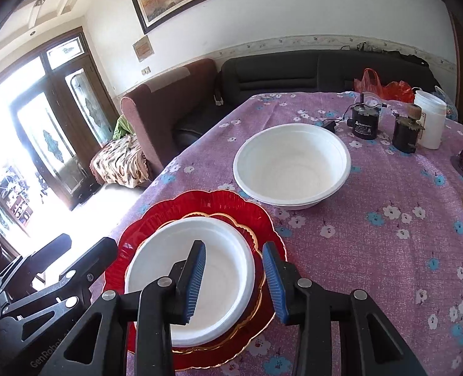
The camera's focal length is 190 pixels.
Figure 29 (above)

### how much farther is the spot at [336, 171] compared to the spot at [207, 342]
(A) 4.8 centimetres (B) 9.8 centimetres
(B) 9.8 centimetres

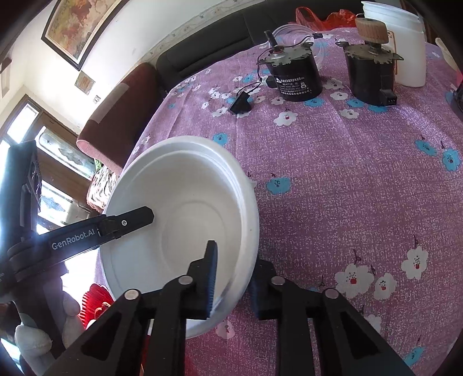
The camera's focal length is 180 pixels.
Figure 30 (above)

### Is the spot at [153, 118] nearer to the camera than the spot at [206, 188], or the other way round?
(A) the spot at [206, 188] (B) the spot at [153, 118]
(A) the spot at [206, 188]

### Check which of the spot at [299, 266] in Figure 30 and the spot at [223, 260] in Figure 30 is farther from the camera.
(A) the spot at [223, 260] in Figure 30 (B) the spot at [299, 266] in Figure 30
(A) the spot at [223, 260] in Figure 30

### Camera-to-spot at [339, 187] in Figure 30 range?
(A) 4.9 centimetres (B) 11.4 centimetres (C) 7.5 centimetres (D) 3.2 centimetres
(B) 11.4 centimetres

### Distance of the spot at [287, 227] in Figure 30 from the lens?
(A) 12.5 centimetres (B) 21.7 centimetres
(A) 12.5 centimetres

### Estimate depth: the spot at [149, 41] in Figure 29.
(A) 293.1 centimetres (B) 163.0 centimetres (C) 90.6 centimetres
(B) 163.0 centimetres

